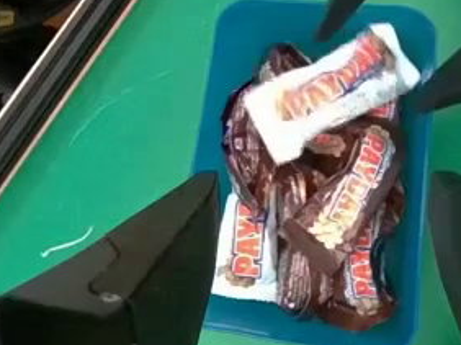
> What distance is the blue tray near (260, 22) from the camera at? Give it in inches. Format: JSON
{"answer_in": 12.8}
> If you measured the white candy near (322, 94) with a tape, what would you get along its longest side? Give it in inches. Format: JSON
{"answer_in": 3.8}
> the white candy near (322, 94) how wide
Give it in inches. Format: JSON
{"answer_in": 1.6}
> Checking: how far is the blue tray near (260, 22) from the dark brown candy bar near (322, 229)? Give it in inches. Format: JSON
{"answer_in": 5.1}
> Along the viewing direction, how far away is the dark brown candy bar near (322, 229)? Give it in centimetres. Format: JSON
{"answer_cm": 29.1}
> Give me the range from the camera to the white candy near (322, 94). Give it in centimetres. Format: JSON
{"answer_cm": 30.7}
